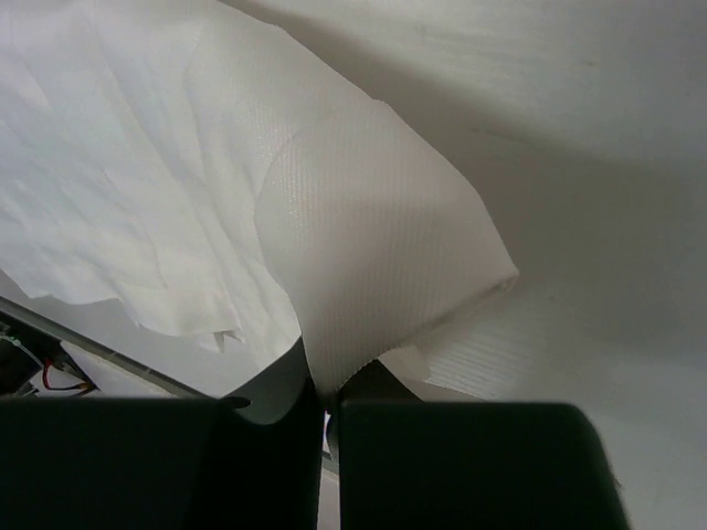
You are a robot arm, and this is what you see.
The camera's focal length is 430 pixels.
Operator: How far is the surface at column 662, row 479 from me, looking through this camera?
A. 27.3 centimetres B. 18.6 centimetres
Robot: B. 18.6 centimetres
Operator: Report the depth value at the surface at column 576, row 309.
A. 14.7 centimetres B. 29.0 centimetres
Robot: A. 14.7 centimetres
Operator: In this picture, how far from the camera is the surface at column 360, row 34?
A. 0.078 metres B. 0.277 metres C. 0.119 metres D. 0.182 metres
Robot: C. 0.119 metres
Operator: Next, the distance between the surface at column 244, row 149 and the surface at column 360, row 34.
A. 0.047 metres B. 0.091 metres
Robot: A. 0.047 metres
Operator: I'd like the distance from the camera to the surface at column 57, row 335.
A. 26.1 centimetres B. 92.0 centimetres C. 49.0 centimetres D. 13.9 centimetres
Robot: C. 49.0 centimetres
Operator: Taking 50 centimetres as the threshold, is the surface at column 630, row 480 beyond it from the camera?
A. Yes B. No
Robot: B. No
